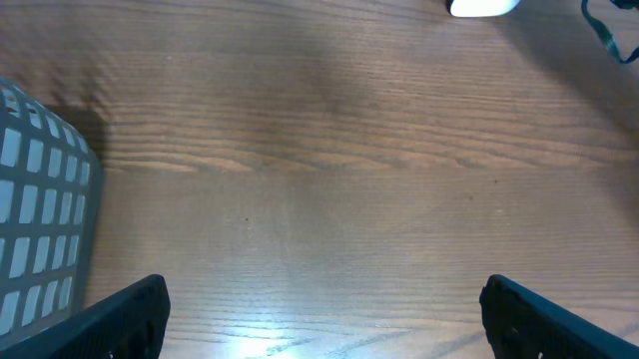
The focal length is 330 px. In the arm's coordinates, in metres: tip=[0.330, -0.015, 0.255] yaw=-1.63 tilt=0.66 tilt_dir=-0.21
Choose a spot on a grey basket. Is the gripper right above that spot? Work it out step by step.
Grey basket: pixel (50, 164)
Spot straight below the gripper: (294, 257)
Error right in the picture: about -0.193 m
Error up in the picture: about 0.075 m
Picture right, in the arm's axes = (cos(yaw), sin(yaw)) = (cos(-1.63), sin(-1.63)) = (-0.059, -0.998)
Picture up, in the arm's axes = (-sin(yaw), cos(yaw)) = (0.998, -0.059)
Move = error right * picture right + error up * picture up = -0.193 * (-0.059, -0.998) + 0.075 * (0.998, -0.059) = (0.086, 0.188) m
Goal = tip + move = (0.330, -0.015) + (0.086, 0.188) = (0.416, 0.173) m
Distance to move = sqrt(0.086^2 + 0.188^2) = 0.207 m
Lined up (within 0.02 m)? 0.207 >= 0.02, so no
